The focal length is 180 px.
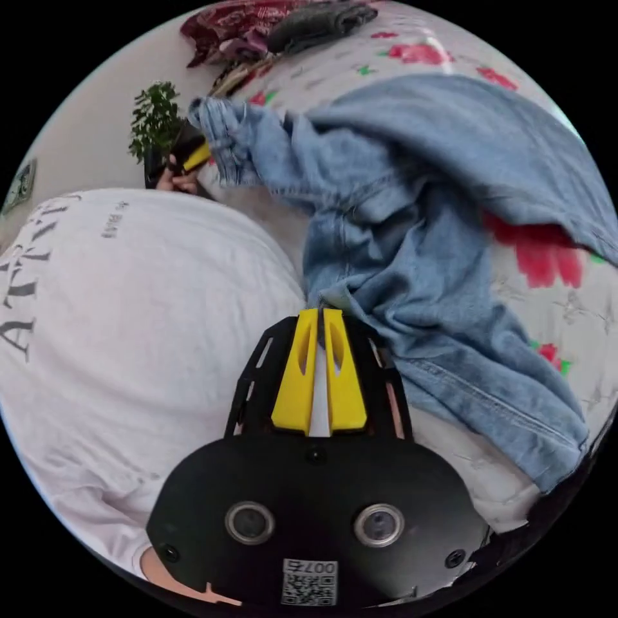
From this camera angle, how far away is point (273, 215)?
20.7 centimetres
